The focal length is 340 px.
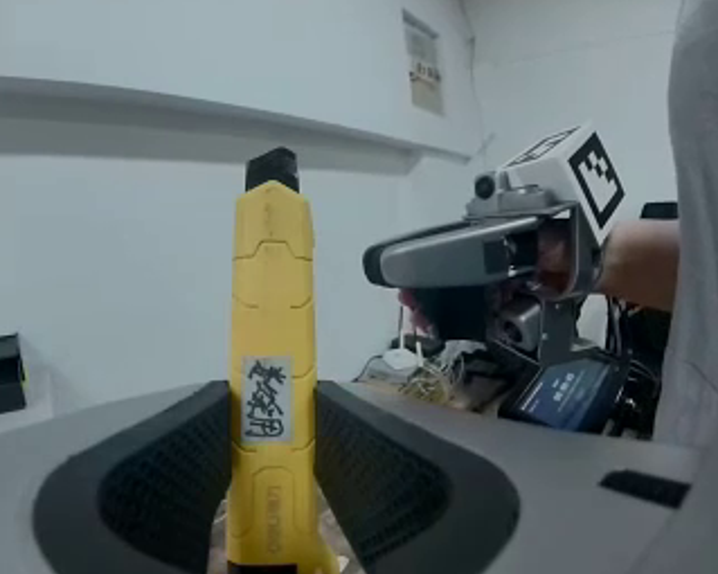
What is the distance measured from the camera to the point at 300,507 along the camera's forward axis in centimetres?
10.3

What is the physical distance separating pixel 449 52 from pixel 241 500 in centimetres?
234.0

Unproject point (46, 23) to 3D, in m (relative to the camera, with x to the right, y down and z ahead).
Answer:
(-0.634, -0.541, 0.373)

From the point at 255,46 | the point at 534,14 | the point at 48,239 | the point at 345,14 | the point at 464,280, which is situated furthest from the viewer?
the point at 534,14

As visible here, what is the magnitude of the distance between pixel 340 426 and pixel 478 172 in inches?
94.71

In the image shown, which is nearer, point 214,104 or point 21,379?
point 21,379

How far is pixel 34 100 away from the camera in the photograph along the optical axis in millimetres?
484

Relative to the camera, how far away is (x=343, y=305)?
150.0 centimetres

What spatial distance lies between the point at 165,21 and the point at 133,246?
0.619 m

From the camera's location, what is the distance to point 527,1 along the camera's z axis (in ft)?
5.596

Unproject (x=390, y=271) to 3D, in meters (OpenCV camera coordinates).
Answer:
(0.017, -0.008, 0.184)

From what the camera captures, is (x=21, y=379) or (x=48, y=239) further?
(x=48, y=239)

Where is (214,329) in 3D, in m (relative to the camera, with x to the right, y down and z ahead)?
(-0.450, 0.150, 1.027)

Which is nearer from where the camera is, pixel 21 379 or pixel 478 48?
pixel 21 379

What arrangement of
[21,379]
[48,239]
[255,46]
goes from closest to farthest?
[21,379] < [48,239] < [255,46]

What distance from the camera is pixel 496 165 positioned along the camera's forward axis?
84.22 inches

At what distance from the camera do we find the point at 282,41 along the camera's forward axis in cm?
88.0

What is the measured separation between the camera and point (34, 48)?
0.372 m

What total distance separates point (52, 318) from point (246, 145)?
0.788m

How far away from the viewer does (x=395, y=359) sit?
164.5 cm

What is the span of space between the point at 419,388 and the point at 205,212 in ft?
3.847

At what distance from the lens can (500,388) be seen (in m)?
1.970

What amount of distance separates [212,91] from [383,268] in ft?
2.731
